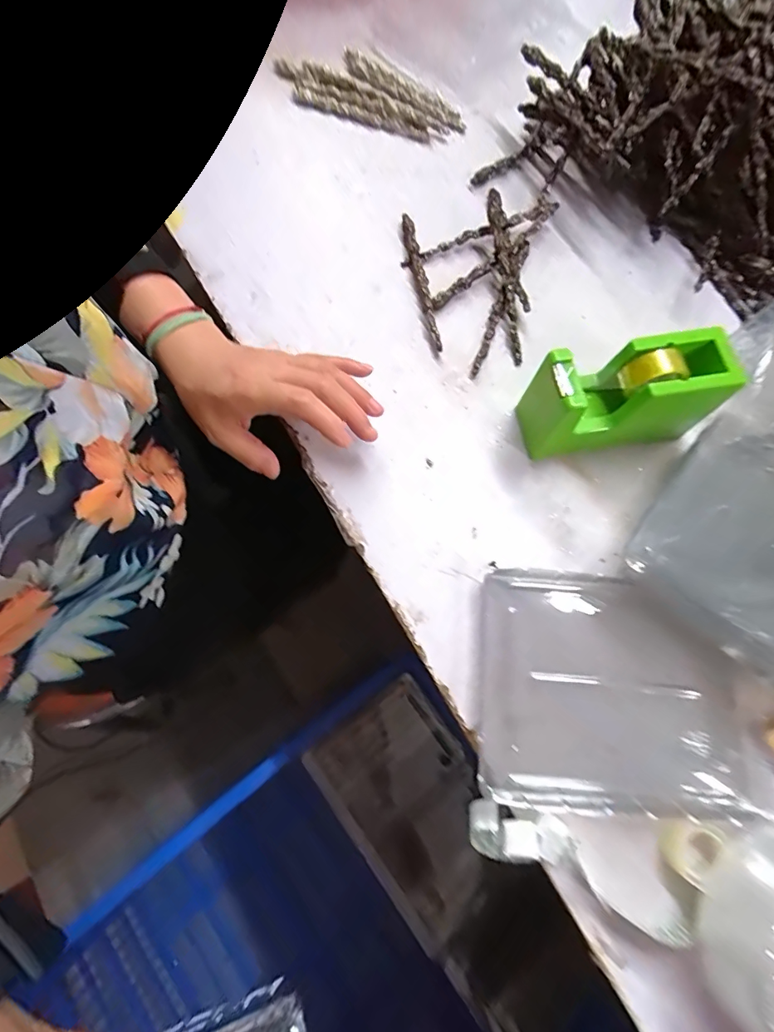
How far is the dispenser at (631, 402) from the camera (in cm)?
34.5
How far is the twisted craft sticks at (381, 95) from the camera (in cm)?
48.7
